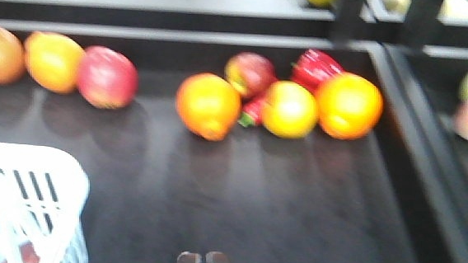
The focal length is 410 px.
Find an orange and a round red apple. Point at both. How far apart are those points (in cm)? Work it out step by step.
Orange: at (207, 103), depth ≈ 60.1 cm
Round red apple: at (108, 77), depth ≈ 64.5 cm
Offset in the image plane ≈ 16.3 cm
Depth offset = 64.5 − 60.1 = 4.4 cm
Distance = √(offset in the image plane² + depth offset²) = √(16.3² + 4.4²) = 16.9 cm
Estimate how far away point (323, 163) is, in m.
0.626
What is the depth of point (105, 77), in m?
0.644
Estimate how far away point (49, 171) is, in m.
0.408
